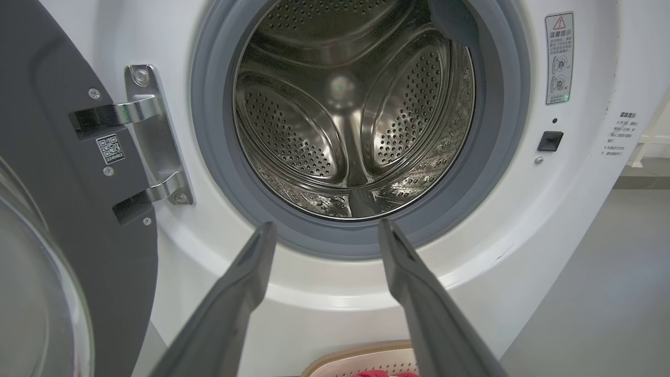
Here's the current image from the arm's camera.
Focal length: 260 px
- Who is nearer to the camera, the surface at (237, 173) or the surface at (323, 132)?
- The surface at (237, 173).
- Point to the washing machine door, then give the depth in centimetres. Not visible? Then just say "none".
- (52, 235), 15 cm
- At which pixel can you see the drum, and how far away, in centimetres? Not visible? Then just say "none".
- (346, 121), 56 cm
